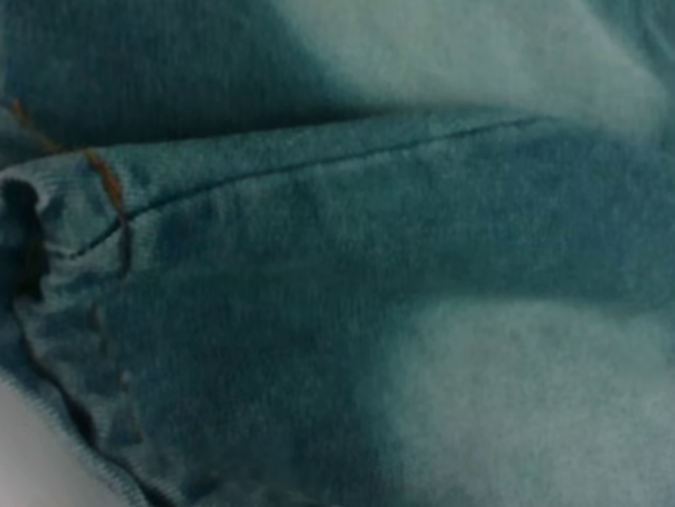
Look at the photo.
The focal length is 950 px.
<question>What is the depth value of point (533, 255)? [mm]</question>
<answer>About 238mm</answer>
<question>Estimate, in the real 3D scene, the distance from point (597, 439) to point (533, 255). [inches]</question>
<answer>About 2.7in</answer>
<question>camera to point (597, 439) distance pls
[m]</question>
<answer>About 0.274m</answer>
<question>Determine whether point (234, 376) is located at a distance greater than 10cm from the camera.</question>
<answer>Yes</answer>
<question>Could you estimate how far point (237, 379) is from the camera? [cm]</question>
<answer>About 19.2cm</answer>
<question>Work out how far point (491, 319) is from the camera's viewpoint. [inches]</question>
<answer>About 9.7in</answer>
